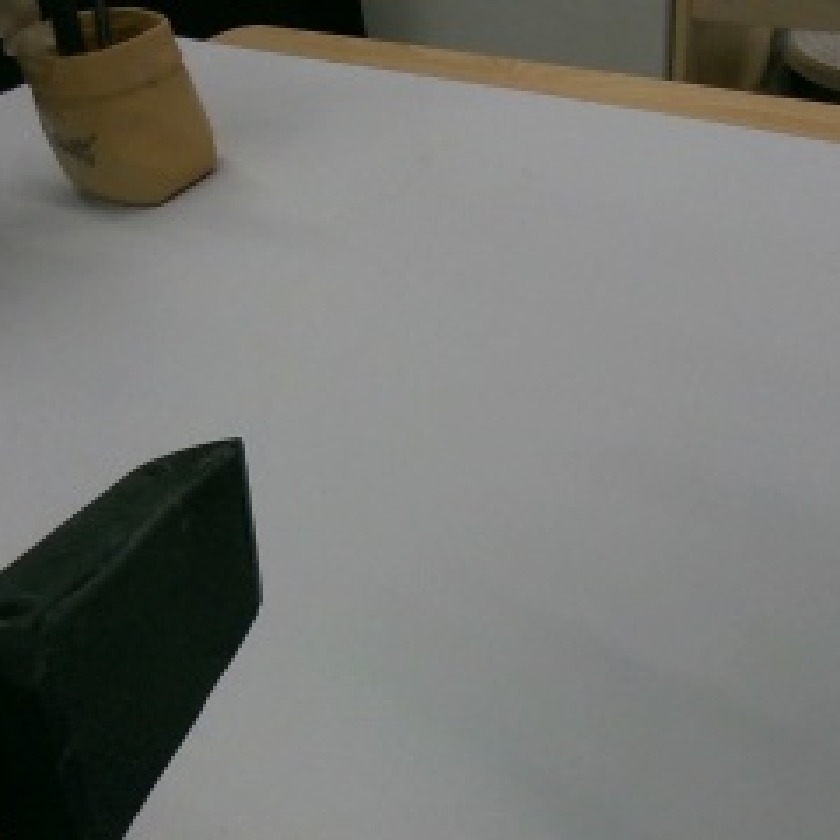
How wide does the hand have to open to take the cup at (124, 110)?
Around 7.3 cm.
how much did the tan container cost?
can't tell from the photo
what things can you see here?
a tan container holding dark sticks, a white-covered table with a wooden edge, and a dark gripper finger
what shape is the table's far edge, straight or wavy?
mostly straight, with a rounded corner
